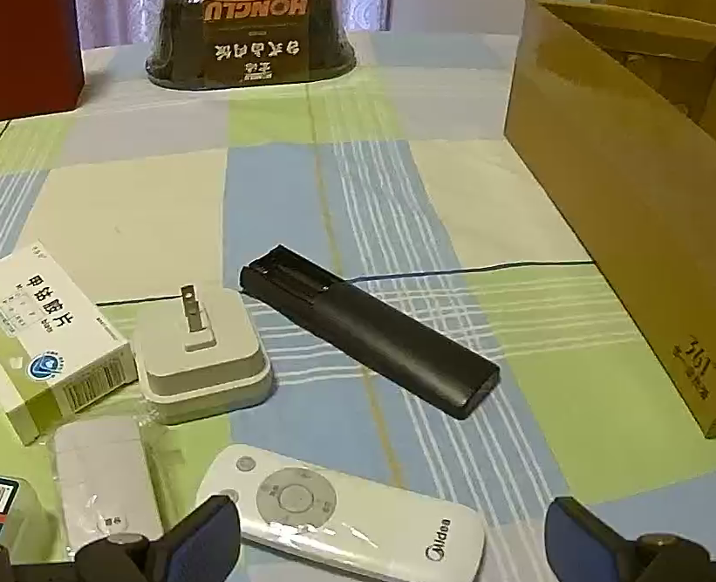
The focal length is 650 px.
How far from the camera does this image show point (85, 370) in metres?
0.29

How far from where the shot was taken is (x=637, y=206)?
13.74 inches

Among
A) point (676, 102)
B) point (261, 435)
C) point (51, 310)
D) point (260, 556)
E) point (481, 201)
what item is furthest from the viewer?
point (676, 102)

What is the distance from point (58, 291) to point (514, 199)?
1.034ft

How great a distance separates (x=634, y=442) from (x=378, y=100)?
399mm

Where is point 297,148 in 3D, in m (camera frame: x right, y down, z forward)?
(-0.048, -0.112, 0.504)

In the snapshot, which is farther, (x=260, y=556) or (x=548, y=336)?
(x=548, y=336)

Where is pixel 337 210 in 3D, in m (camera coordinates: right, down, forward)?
(-0.014, -0.055, 0.441)

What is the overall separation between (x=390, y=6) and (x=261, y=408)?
142.1cm

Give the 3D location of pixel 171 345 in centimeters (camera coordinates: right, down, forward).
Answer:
(-8.8, 2.5, 29.6)

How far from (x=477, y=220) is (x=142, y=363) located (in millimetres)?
247

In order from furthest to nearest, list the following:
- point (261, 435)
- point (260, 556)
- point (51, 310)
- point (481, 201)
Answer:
point (481, 201) → point (51, 310) → point (261, 435) → point (260, 556)

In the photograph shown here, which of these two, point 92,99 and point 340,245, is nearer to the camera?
point 340,245

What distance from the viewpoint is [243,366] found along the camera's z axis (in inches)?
11.69

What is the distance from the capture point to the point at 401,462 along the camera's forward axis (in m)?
0.28

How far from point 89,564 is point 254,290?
11.18 inches

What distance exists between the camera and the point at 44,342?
0.980 ft

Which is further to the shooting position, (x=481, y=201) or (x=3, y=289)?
(x=481, y=201)

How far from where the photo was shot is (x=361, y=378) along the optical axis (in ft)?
1.06

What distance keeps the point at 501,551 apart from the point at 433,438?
0.215 feet

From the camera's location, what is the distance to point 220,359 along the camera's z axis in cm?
29.2

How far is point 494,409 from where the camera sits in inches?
12.25

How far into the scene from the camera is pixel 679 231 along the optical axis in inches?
12.28
